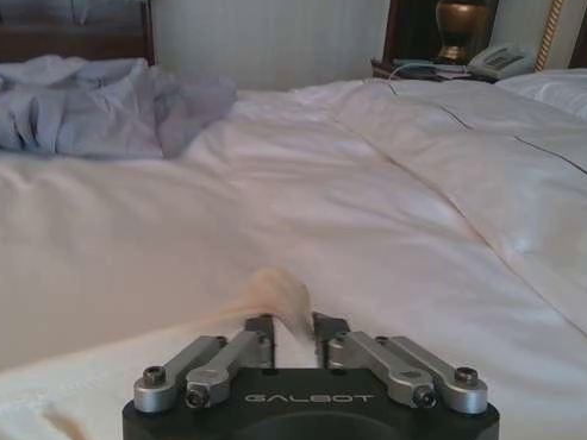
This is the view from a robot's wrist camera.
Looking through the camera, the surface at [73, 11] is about 235.4 cm away.
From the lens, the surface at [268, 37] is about 309.2 cm away.
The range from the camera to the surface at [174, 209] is 55.9 cm.
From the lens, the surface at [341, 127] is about 98.5 cm away.
